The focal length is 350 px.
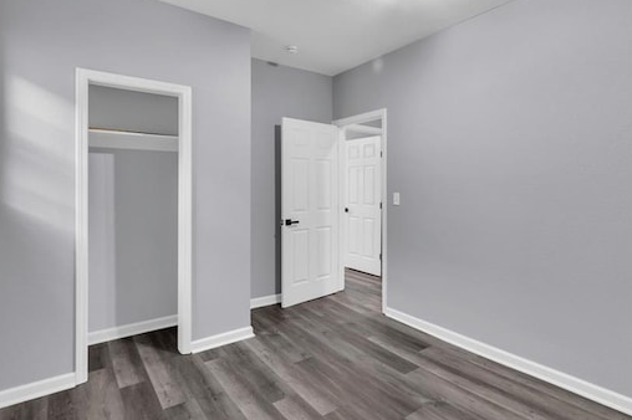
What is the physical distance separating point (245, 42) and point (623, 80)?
285 centimetres

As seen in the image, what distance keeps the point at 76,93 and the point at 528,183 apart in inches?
130

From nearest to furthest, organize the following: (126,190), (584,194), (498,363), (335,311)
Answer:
(584,194), (498,363), (126,190), (335,311)

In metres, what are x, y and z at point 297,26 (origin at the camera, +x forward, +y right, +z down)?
(3.12, -0.16, -1.67)

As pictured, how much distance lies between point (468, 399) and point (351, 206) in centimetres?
372

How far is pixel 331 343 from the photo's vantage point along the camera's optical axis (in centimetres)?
313

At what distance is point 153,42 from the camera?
8.94 feet

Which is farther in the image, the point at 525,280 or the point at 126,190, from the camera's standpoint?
the point at 126,190

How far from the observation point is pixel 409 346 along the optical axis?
309 cm

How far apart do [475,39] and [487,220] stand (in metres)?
1.53

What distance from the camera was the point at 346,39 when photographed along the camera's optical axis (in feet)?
11.0

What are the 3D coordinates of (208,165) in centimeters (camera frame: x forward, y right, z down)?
(300, -90, -38)

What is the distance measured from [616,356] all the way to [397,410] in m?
1.41

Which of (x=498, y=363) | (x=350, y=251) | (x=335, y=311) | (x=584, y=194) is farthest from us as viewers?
(x=350, y=251)

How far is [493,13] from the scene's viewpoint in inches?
106

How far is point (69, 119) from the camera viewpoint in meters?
2.44

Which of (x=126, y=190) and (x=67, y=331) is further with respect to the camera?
(x=126, y=190)

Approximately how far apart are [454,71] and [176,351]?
11.1 ft

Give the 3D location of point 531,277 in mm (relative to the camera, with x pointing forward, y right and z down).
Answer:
(2579, 1601, 496)

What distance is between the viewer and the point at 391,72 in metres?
3.63

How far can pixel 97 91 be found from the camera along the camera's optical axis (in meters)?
3.20

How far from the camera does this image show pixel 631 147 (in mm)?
2063

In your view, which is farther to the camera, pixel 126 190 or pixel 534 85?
pixel 126 190
